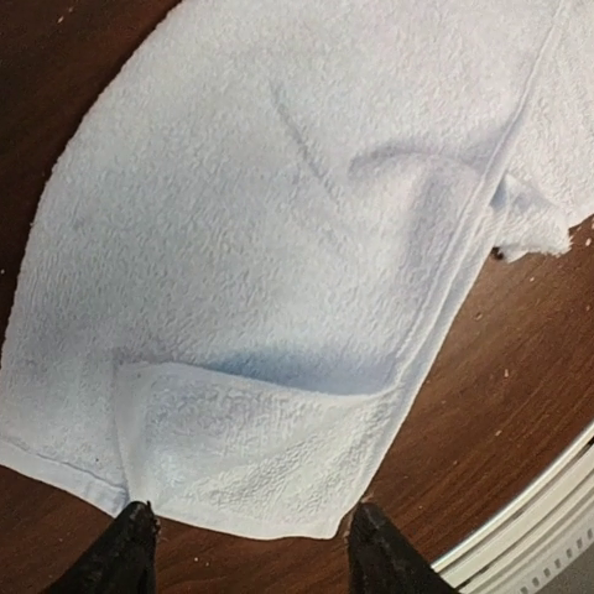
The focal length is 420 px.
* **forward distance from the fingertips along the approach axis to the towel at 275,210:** 9 cm
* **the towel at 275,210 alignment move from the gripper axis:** right: 1 cm; up: 6 cm
